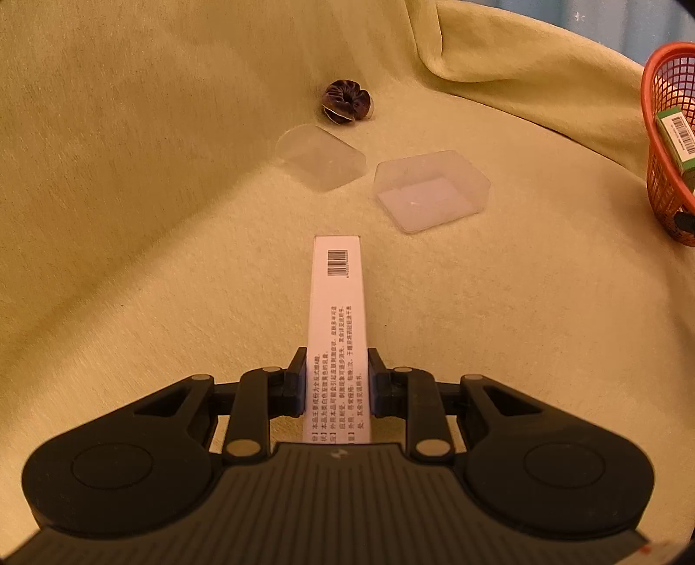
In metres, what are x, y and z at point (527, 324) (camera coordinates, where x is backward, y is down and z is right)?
(-0.184, 0.032, 0.123)

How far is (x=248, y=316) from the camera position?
203 millimetres

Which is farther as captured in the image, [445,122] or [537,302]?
[445,122]

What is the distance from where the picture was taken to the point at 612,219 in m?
0.252

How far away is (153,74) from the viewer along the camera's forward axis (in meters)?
0.165

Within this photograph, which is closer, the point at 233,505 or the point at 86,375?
the point at 233,505

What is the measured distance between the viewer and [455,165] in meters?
0.305

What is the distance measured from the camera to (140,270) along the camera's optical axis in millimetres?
231

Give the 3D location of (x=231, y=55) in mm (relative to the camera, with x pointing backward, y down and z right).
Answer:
(-216, -185, -90)

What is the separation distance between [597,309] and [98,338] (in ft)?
1.222

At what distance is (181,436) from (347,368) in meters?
0.070

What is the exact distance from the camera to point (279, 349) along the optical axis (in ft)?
0.611

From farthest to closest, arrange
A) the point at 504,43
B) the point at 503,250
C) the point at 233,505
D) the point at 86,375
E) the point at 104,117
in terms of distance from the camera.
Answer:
the point at 504,43 > the point at 503,250 > the point at 86,375 > the point at 104,117 > the point at 233,505

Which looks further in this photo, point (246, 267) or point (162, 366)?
point (246, 267)

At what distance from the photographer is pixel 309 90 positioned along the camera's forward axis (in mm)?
331

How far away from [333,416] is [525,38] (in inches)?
22.12

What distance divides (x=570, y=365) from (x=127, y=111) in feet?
1.089

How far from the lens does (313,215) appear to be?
10.36 inches

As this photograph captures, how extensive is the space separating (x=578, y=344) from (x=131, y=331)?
30.7cm

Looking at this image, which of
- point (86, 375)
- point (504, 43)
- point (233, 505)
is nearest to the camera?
point (233, 505)

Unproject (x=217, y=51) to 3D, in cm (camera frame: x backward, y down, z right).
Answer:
(-20.2, -18.0, -9.8)

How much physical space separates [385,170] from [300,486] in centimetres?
27.4

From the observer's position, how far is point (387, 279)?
8.63 inches
